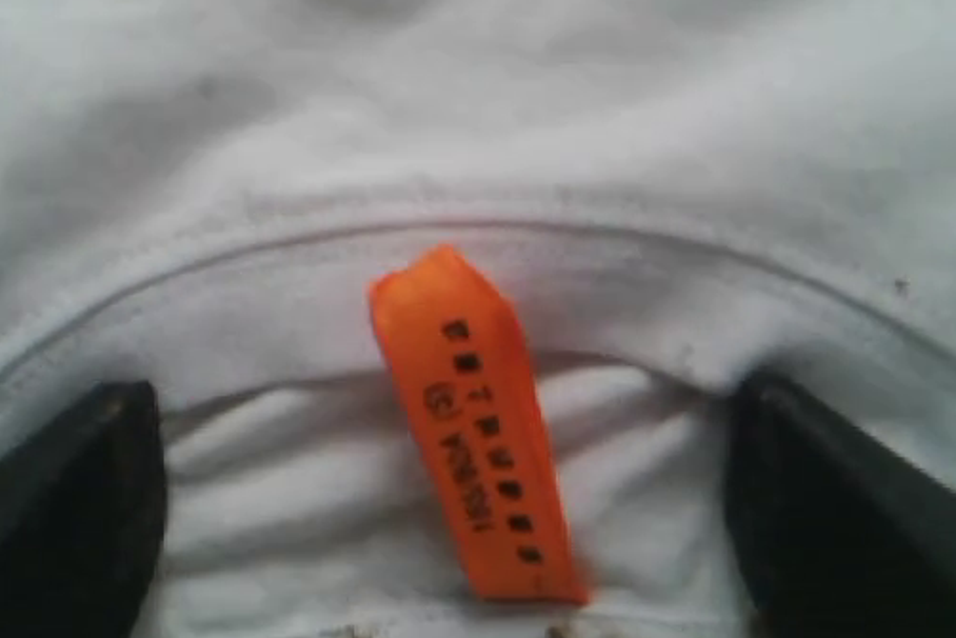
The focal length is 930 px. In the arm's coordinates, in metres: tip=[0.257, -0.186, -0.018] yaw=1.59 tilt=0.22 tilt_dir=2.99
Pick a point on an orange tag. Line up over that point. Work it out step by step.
Orange tag: at (452, 343)
Going straight down, the gripper lands at: (447, 451)
Error right in the picture ≈ 0.000 m
Error up in the picture ≈ 0.019 m
Picture right, in the arm's axes = (cos(yaw), sin(yaw)) = (cos(1.59), sin(1.59)) = (-0.019, 1.000)
Picture up, in the arm's axes = (-sin(yaw), cos(yaw)) = (-1.000, -0.019)
Move = error right × picture right + error up × picture up = 0.000 × (-0.019, 1.000) + 0.019 × (-1.000, -0.019) = (-0.019, 0.000) m
Goal = tip + move = (0.257, -0.186) + (-0.019, 0.000) = (0.238, -0.186) m
Distance to move = √((-0.019)² + 0.000²) = 0.019 m
Lined up already (within 0.02 m)? 0.019 < 0.02, so yes
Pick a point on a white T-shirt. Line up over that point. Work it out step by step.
White T-shirt: at (191, 54)
Going straight down, the gripper lands at: (447, 451)
Error right in the picture ≈ -0.029 m
Error up in the picture ≈ 0.051 m
Picture right, in the arm's axes = (cos(yaw), sin(yaw)) = (cos(1.59), sin(1.59)) = (-0.019, 1.000)
Picture up, in the arm's axes = (-sin(yaw), cos(yaw)) = (-1.000, -0.019)
Move = error right × picture right + error up × picture up = -0.029 × (-0.019, 1.000) + 0.051 × (-1.000, -0.019) = (-0.050, -0.030) m
Goal = tip + move = (0.257, -0.186) + (-0.050, -0.030) = (0.207, -0.216) m
Distance to move = √((-0.050)² + (-0.030)²) = 0.058 m
Lined up already (within 0.02 m)? 0.058 ≥ 0.02, so no
